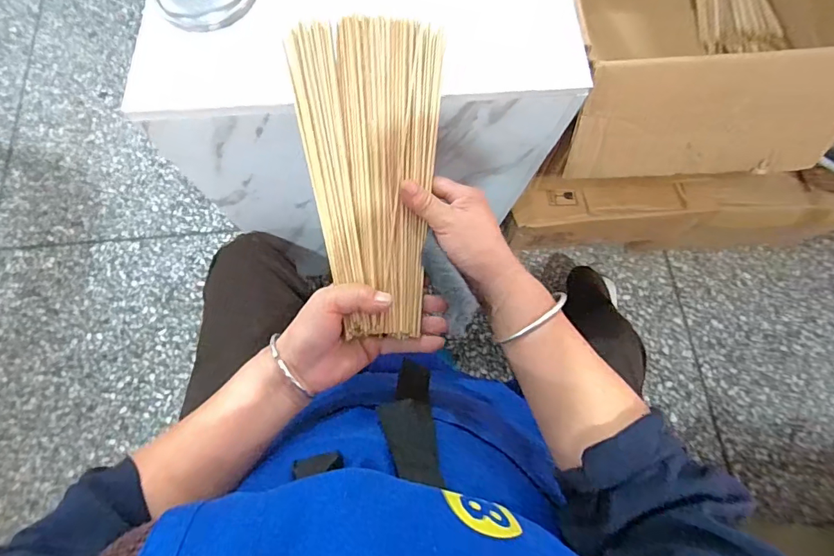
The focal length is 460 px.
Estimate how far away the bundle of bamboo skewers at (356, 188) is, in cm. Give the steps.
Edges: (364, 16), (364, 336)
Physical span ≈ 28.5 cm
Span in pixels = 336 - 16 = 320 px
Distance = focal length * physical span / span in pixels = 460 * 28.5 / 320 = 41.0 cm
